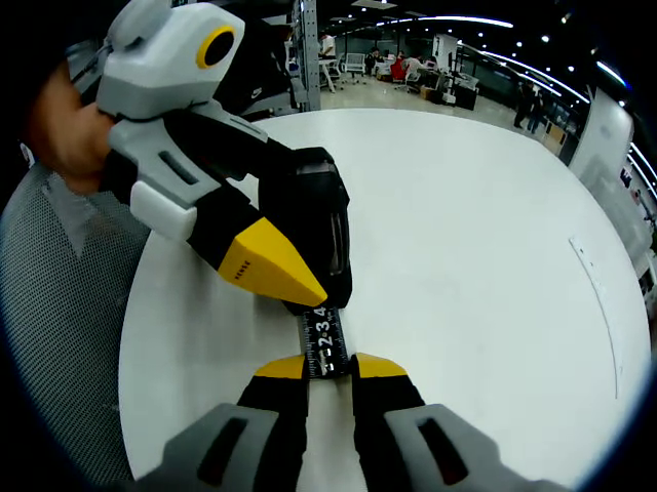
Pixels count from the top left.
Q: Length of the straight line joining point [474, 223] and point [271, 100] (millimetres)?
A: 906 mm
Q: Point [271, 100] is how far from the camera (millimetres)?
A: 722 mm
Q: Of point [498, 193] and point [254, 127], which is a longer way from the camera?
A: point [498, 193]
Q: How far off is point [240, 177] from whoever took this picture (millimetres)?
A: 148 mm
